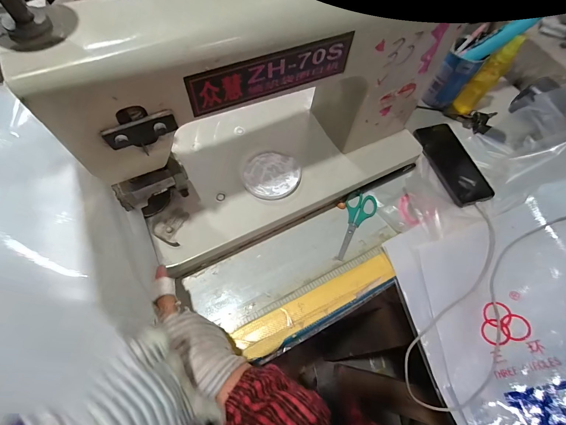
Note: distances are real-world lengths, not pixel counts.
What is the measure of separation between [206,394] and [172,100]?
0.261m

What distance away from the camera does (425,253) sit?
46.0 centimetres

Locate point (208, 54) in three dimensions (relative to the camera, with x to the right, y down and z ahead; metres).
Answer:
(-0.058, -0.124, 0.230)

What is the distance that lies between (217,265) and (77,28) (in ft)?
1.037

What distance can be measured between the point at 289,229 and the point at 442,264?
0.812ft

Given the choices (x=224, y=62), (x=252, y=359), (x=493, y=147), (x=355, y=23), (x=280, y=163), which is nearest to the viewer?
(x=224, y=62)

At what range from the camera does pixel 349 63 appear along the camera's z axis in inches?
12.09

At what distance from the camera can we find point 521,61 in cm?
65.1

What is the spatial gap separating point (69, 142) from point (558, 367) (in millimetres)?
683

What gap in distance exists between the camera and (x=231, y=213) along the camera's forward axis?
420 millimetres

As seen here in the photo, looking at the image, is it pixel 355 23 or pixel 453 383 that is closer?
pixel 355 23

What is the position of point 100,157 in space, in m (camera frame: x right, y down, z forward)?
(-0.164, -0.049, 0.264)

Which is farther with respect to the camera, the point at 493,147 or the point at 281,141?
the point at 493,147

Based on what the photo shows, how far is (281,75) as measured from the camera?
0.279m

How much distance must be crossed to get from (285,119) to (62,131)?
33.9 cm

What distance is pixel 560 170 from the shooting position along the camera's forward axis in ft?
1.624

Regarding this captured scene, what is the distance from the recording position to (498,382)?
0.462m

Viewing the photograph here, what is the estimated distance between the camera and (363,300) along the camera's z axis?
441 mm

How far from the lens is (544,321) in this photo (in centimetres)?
45.3

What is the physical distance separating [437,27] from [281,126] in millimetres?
249

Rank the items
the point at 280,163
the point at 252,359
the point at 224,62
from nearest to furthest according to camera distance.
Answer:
the point at 224,62, the point at 252,359, the point at 280,163

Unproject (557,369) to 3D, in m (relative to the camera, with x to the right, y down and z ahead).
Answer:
(0.411, 0.235, 0.439)
